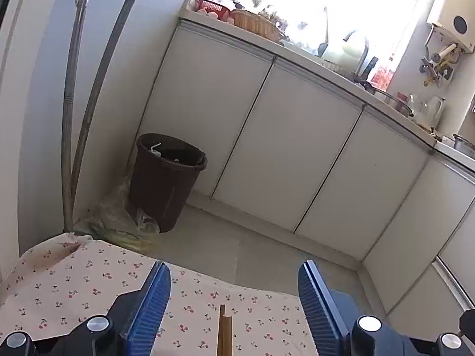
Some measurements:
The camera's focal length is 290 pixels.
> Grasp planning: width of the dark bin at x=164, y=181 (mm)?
212
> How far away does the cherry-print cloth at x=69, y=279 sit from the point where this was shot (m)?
0.407
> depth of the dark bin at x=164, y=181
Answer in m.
0.919
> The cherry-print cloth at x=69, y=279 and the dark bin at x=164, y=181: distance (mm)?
546
